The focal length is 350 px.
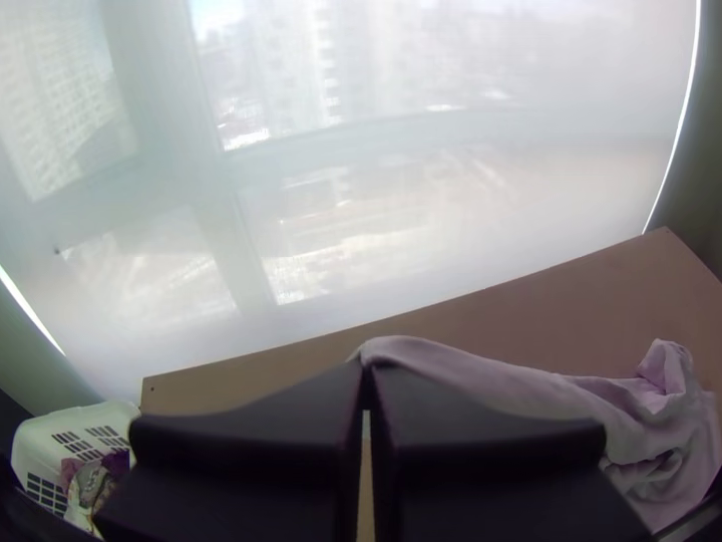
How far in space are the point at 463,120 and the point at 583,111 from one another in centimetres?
32.7

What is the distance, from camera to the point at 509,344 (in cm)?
47.7

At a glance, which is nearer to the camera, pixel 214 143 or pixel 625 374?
pixel 625 374

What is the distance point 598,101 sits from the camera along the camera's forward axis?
60.0cm

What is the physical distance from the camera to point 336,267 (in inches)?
29.02

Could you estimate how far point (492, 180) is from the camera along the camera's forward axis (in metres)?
0.69

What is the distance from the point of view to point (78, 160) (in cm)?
41.9

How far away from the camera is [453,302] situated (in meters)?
0.55

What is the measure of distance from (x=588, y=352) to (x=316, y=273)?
1.795 ft

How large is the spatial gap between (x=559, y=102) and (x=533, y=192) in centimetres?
22.4

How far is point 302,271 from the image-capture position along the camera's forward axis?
0.72 metres

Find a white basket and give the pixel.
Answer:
(73,422)

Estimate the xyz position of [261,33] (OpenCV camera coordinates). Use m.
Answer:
(-0.148, -0.352, 0.409)

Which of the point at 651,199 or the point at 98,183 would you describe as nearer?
the point at 98,183

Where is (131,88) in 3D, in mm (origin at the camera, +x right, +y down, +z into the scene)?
(-351, -281, 390)

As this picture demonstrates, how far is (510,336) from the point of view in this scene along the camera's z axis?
0.49m

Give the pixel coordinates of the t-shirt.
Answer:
[551,396]

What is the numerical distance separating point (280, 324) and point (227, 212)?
12.58 inches

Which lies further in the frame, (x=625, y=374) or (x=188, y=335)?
(x=188, y=335)
